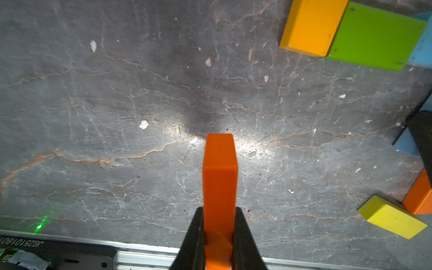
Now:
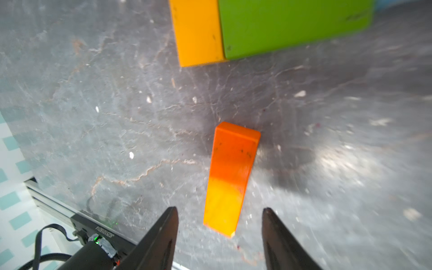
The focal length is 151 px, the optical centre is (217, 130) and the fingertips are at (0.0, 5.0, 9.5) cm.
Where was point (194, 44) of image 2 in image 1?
[309, 33]
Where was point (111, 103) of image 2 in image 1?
[133, 47]
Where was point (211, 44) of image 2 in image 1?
[325, 40]
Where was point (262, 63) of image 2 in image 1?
[331, 67]
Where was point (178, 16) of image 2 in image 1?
[308, 5]
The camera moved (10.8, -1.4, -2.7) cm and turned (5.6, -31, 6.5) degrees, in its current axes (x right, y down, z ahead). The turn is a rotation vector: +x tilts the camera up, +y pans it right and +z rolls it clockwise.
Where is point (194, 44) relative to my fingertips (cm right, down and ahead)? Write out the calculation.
Same point in image 1: (309, 33)
Lens distortion: small
Corrected for the turn = (309, 33) rotated by (-5.6, 31, -6.5) degrees = (456, -29)
Disparity in x = 456 − 194 = 262 px
Pixels from centre = 456 − 217 = 239 px
Depth = (focal length × move right − pixels from centre × move ahead) / disparity = (151 × 10.8 − 239 × (-2.7)) / 262 = (1630.8 − (-645.3)) / 262 = 2276.1 / 262 = 8.7 cm
Right of the camera ≈ -1.3 cm
Down from the camera ≈ -4.6 cm
From the fingertips = (right, down, depth) − fingertips = (-1.3, -4.6, 8.7) − (0.0, 5.0, 9.5) = (-1.3, -9.6, -0.8) cm
Between the fingers? no
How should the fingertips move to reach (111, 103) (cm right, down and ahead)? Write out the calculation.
Same point in image 1: (133, 47)
Lens distortion: small
Corrected for the turn = (133, 47) rotated by (-5.6, 31, -6.5) degrees = (217, 79)
Disparity in x = 217 − 111 = 106 px
Pixels from centre = 217 − 217 = 0 px
Depth = (focal length × move right − pixels from centre × move ahead) / disparity = (151 × 10.8 − 0 × (-2.7)) / 106 = (1630.8 − 0) / 106 = 1630.8 / 106 = 15.4 cm
Right of the camera ≈ -10.9 cm
Down from the camera ≈ -2.6 cm
From the fingertips = (right, down, depth) − fingertips = (-10.9, -2.6, 15.4) − (0.0, 5.0, 9.5) = (-10.9, -7.6, 5.9) cm
Between the fingers? no
